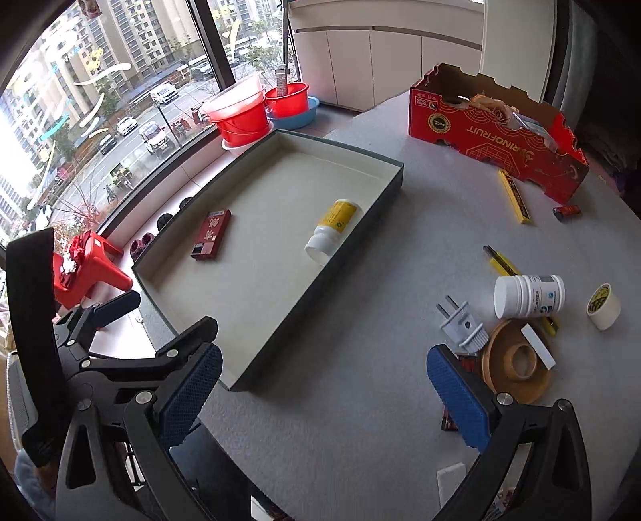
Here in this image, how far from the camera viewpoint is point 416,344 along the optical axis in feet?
0.645

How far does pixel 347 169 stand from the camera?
0.306 meters

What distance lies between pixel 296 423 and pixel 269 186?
276 millimetres

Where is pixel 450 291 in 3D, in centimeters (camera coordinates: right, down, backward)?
(12.1, 1.7, -21.3)

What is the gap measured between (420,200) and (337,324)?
176 mm

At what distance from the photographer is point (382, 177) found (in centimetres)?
28.4

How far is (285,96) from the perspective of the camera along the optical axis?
3.803ft

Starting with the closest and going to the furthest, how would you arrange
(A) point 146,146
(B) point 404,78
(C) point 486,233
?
(C) point 486,233, (B) point 404,78, (A) point 146,146

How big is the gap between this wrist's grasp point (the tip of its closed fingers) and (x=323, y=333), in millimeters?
86

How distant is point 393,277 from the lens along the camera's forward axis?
22.9cm

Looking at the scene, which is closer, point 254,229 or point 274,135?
point 254,229

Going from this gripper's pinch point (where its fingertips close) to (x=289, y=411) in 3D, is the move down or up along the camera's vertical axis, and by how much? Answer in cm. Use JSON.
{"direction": "down", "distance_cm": 8.0}

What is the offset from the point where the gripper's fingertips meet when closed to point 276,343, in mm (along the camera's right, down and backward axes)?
(-41, 21, -69)

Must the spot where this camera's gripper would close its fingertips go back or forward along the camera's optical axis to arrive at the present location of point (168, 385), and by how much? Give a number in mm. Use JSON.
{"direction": "back", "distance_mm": 59}

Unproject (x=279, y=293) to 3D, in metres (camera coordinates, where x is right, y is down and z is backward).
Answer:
(-0.042, 0.018, -0.234)

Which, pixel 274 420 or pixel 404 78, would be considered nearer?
pixel 274 420

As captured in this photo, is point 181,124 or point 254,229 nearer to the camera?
point 254,229

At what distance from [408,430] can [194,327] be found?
180 millimetres

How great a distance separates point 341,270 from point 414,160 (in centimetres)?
20.4

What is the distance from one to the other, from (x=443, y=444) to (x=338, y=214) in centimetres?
22.6

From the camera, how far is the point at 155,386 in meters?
0.094

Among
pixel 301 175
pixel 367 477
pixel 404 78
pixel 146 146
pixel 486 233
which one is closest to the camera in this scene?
pixel 367 477

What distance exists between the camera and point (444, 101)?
0.826 ft

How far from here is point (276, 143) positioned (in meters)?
0.339

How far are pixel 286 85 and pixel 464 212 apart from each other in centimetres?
145.4

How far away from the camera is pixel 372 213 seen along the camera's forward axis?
23.9cm

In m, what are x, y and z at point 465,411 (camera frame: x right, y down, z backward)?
(0.051, 0.049, -0.068)
